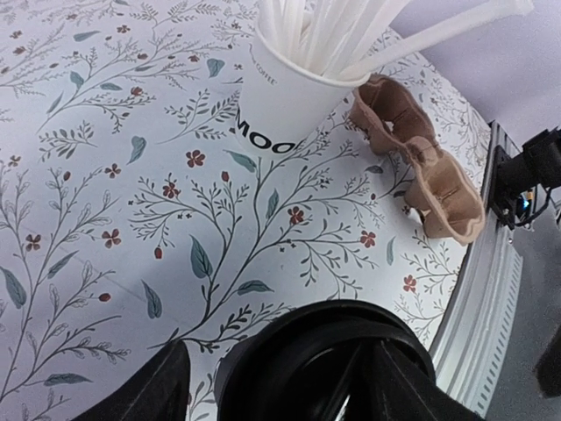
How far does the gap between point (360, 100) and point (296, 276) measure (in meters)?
0.186

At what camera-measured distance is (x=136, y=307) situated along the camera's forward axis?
0.176 m

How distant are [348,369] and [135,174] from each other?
20.1 cm

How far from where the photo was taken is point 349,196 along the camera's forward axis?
28.0 centimetres

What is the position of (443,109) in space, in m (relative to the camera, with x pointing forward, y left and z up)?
(0.448, -0.289, 0.169)

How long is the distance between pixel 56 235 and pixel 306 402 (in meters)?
0.195

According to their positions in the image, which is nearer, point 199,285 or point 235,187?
point 199,285

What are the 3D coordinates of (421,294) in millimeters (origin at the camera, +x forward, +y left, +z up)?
(264, -141, -87)

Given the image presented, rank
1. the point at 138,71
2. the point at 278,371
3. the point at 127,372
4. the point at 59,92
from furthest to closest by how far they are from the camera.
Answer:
the point at 138,71, the point at 59,92, the point at 127,372, the point at 278,371

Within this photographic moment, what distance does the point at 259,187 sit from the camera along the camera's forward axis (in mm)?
248

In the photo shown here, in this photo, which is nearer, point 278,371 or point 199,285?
point 278,371

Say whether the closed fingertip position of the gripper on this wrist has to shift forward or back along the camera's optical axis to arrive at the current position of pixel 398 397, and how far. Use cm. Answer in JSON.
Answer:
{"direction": "back", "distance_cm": 2.7}

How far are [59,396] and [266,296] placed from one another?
167mm

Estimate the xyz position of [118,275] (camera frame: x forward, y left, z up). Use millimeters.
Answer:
(180, 108, -47)

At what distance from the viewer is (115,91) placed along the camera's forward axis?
9.29 inches

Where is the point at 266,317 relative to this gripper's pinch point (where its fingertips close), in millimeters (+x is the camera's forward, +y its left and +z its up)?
(112, 8, -28)

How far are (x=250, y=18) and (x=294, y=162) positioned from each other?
0.783 ft

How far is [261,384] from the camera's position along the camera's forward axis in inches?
3.14

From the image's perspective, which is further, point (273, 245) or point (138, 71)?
point (138, 71)

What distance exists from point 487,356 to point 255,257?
0.302m

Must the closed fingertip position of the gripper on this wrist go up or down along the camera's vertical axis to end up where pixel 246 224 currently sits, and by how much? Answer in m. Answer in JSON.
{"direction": "up", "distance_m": 0.038}

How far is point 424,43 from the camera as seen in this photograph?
137 millimetres

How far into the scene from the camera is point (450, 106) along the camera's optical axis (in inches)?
18.43

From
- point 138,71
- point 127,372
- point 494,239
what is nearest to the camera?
point 127,372

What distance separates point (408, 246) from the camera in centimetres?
28.2

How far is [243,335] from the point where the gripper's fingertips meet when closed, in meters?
0.111

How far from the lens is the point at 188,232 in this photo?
8.30 inches
